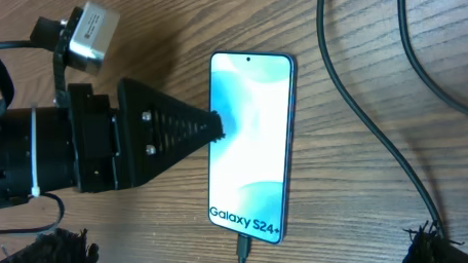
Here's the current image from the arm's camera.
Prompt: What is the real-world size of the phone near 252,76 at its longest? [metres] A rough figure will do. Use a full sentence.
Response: Lengthwise, the phone near 252,76 comes in at around 0.16 metres.

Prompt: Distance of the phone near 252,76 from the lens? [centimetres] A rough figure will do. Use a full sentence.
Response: From where the picture was taken, the phone near 252,76 is about 27 centimetres away.

